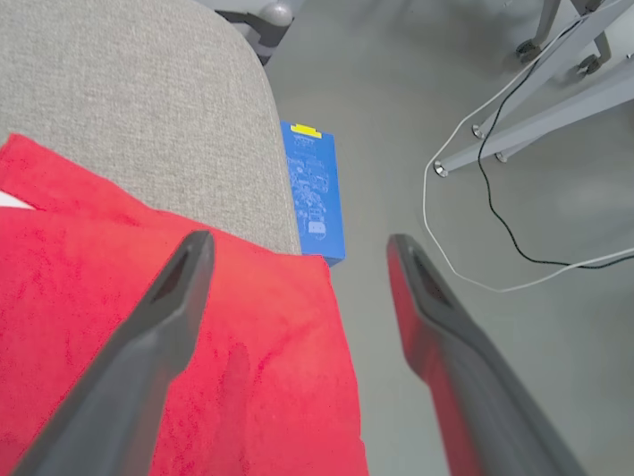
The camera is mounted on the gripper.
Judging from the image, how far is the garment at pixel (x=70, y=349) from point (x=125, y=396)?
It comes to 12.4 cm.
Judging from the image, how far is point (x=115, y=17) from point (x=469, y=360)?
It comes to 30.1 cm.
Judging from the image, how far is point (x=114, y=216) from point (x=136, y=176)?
It comes to 4.2 cm.
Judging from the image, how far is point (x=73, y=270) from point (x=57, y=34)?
It comes to 15.5 cm.
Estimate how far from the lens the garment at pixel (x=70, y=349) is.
Depth: 17.1 cm.
